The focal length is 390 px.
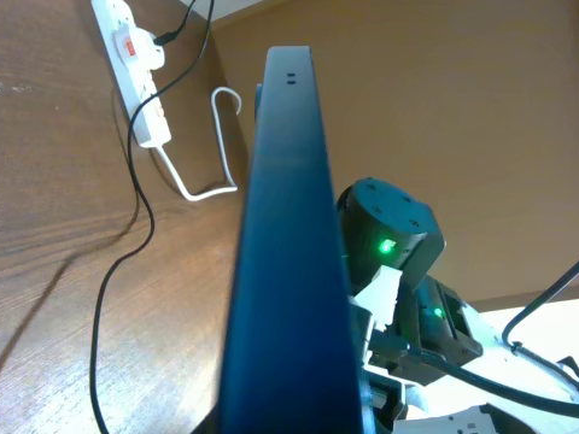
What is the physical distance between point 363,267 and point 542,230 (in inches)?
30.02

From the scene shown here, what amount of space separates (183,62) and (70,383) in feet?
2.00

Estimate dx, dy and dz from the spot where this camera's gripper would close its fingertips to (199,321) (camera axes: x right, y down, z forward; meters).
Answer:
(-0.134, 0.121, 0.488)

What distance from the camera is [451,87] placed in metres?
0.83

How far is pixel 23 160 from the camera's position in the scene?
14.42 inches

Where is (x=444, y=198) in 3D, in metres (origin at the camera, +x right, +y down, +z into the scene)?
(0.344, -0.042, 0.865)

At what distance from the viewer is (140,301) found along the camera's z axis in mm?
471

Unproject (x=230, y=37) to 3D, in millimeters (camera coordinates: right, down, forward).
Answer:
(-141, -432, 944)

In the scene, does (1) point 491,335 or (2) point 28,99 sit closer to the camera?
(1) point 491,335

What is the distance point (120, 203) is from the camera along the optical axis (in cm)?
48.0

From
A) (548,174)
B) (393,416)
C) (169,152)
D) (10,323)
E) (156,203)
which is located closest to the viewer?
(393,416)

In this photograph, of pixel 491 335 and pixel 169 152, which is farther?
pixel 169 152

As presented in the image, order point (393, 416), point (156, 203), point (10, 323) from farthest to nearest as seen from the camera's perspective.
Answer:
point (156, 203)
point (10, 323)
point (393, 416)

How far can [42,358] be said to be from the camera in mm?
333

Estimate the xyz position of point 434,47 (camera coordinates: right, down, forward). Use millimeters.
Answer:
(312, -364, 835)

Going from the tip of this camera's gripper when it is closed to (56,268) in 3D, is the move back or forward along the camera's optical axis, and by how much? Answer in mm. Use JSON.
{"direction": "forward", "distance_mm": 275}

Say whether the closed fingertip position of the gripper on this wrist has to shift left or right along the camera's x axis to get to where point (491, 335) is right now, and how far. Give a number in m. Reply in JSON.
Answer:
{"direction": "right", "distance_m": 0.168}

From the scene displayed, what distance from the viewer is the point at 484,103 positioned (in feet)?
2.70

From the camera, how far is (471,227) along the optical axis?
0.86 meters

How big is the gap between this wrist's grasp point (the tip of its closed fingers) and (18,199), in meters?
0.36

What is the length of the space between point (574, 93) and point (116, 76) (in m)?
0.86

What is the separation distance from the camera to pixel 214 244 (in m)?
0.69

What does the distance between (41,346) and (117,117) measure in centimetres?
30.4

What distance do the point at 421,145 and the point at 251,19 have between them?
49.7cm

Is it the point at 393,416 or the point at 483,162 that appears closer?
the point at 393,416

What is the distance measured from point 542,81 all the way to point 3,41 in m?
0.91

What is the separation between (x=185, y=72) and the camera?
748 mm
